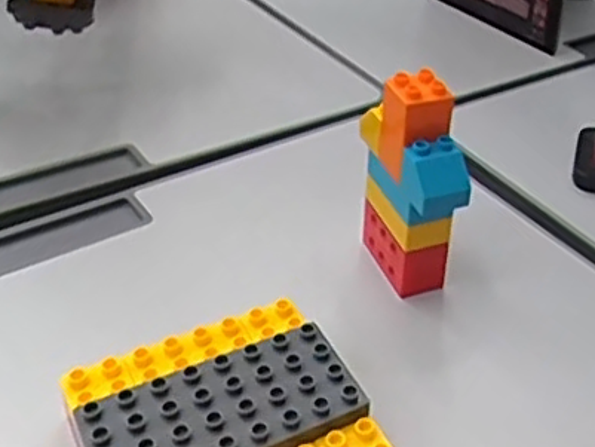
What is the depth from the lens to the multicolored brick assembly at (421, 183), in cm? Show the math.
Edges: (413, 73), (419, 295)
Actual span across the view ≈ 14.2 cm
Span in pixels = √((419 - 413)² + (295 - 73)²) = 222 px
Focal length ≈ 830 px
Distance from the camera = focal length · actual span / span in pixels = 830 · 14.2 / 222 = 53.1 cm
